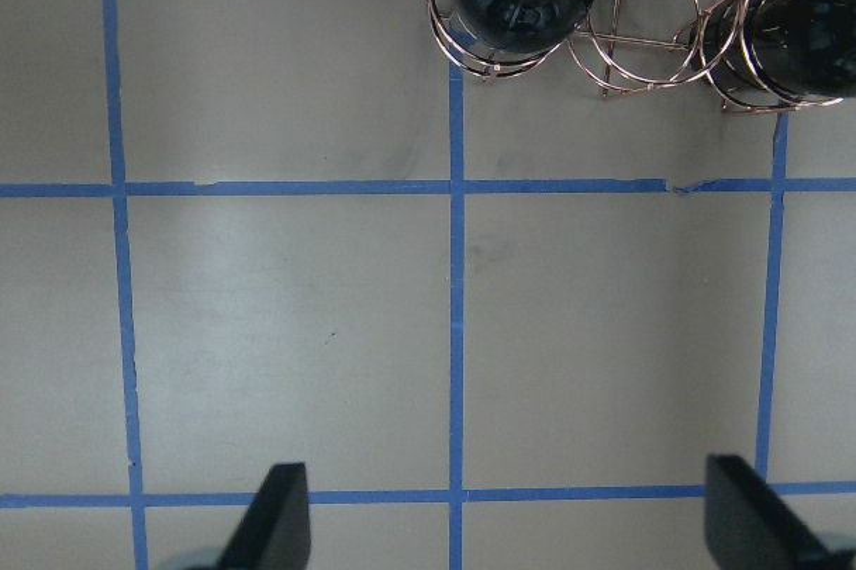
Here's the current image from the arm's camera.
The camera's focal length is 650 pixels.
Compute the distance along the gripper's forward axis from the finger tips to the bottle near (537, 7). The bottle near (537, 7) is 15.1 cm ahead.
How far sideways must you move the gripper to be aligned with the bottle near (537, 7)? Roughly 2.5 cm to the right for the bottle near (537, 7).
